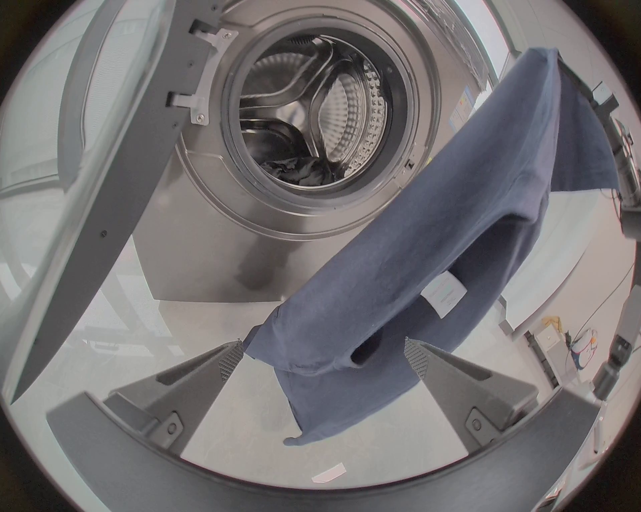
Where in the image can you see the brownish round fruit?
I don't see any brownish round fruit in this image.

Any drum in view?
yes

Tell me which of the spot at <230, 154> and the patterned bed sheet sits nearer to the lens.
No patterned bed sheet in view, so I can't say.

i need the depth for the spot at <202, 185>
21.7 cm

